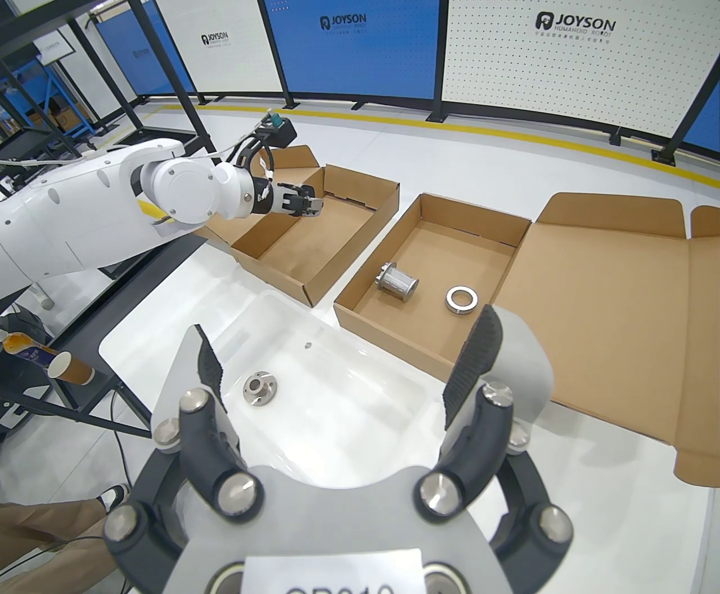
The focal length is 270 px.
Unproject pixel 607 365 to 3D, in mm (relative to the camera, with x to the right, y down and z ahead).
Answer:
(273, 74, 272)

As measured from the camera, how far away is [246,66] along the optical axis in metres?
2.037

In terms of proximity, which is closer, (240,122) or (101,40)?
(240,122)

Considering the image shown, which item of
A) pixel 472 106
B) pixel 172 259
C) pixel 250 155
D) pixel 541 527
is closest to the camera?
pixel 541 527

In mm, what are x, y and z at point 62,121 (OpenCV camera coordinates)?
(-3323, -2033, 2838)

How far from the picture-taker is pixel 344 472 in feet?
1.165

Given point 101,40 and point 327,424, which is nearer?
point 327,424

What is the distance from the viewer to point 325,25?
4.742ft

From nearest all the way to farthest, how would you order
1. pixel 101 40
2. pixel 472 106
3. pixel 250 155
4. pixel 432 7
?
pixel 250 155
pixel 432 7
pixel 472 106
pixel 101 40

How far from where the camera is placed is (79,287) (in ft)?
5.622

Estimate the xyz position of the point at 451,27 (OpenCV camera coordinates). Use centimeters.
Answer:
(45.4, -119.1, 111.3)

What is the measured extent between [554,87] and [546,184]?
49.5 cm

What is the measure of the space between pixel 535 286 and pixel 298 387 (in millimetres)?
373

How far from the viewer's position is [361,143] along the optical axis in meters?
1.428

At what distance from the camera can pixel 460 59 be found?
1188 millimetres

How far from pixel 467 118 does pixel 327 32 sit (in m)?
0.949

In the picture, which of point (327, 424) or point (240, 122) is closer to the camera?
point (327, 424)

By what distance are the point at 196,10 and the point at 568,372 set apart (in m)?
3.164

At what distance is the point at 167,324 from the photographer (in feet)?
1.751

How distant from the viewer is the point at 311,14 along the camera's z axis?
4.717ft

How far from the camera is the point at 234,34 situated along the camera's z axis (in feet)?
6.167

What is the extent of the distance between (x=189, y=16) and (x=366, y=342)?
121.84 inches

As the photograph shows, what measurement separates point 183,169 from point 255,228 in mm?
267
